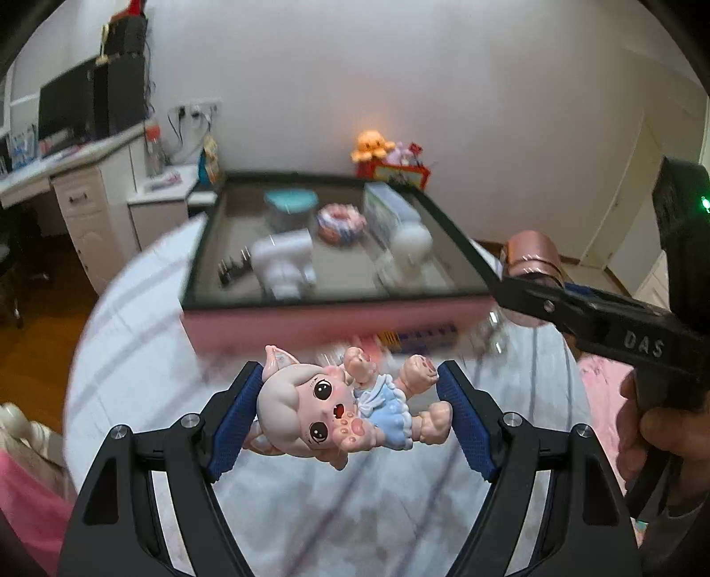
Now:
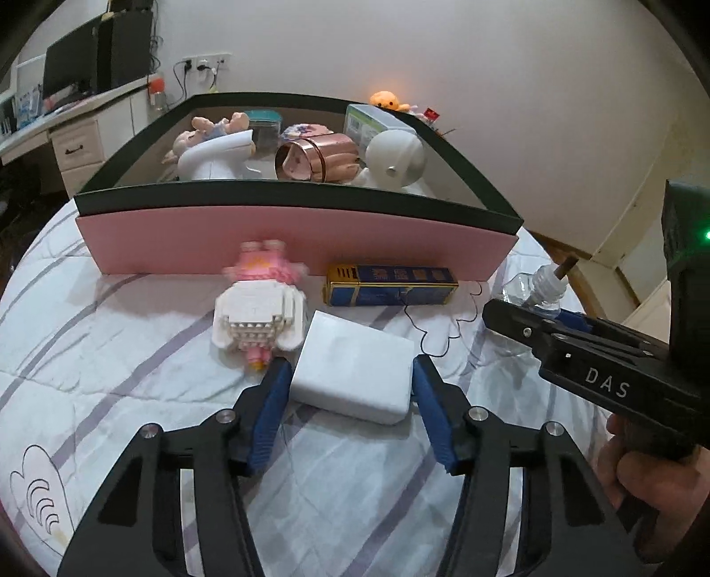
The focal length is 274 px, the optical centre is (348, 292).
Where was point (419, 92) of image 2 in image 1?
[400, 126]
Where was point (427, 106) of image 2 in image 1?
[411, 140]
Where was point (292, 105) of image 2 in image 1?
[317, 184]
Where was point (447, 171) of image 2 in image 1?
[444, 240]
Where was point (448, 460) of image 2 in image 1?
on the gripper
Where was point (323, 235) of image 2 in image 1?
[379, 318]
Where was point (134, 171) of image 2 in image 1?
[204, 260]
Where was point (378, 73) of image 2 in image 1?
[363, 114]
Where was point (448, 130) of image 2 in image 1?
[432, 163]
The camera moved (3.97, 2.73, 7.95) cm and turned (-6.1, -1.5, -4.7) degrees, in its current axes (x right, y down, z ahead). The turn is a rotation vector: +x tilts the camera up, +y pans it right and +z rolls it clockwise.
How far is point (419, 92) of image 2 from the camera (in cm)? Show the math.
Same point in image 1: (400, 126)
Lens distortion: too large to triangulate
Depth by eye ≈ 106.8 cm
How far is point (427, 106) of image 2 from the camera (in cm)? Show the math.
Same point in image 1: (411, 140)
Lens distortion: too large to triangulate
Depth by eye ≈ 112.4 cm
